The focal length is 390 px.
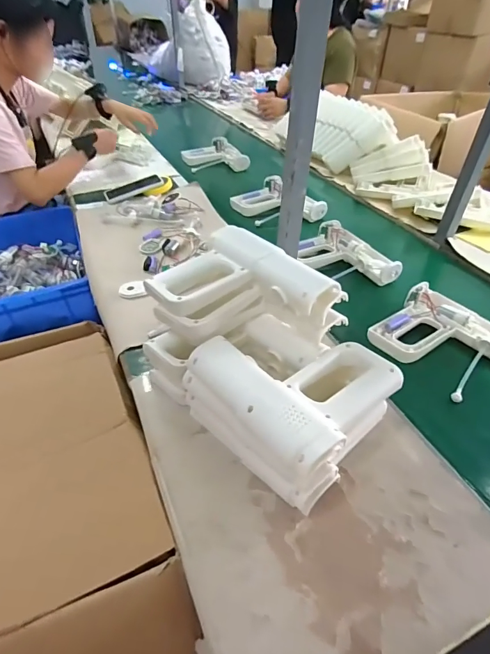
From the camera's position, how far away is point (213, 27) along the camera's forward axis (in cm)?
213.0

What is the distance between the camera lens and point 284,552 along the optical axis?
0.431m

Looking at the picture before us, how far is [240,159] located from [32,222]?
27.30 inches

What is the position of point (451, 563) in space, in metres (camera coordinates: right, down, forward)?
(0.219, 0.250, 0.415)

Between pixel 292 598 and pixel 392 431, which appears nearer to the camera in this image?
pixel 292 598

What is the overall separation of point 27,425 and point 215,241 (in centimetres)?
40.0

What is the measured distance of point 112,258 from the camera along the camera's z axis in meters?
0.895

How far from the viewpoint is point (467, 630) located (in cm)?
37.0

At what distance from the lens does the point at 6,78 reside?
111.2cm

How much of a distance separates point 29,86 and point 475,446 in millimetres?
1461

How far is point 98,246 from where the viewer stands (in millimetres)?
933

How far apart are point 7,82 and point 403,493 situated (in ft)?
4.607

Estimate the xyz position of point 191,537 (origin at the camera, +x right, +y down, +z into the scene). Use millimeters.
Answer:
(-59, 235, 436)

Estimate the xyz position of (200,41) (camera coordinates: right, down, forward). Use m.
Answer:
(-0.239, -1.533, 2.102)

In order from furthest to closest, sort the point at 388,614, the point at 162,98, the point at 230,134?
the point at 230,134 > the point at 162,98 > the point at 388,614

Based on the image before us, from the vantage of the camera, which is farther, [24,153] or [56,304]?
[24,153]

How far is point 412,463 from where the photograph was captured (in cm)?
49.3

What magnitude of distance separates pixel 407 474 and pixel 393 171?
3.008 ft

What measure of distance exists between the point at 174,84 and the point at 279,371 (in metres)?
2.293

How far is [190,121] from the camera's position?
88.97 inches

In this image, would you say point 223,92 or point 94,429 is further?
point 223,92

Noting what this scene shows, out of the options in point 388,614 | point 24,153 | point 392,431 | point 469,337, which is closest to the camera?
point 388,614

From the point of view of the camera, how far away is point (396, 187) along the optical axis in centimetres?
110.5
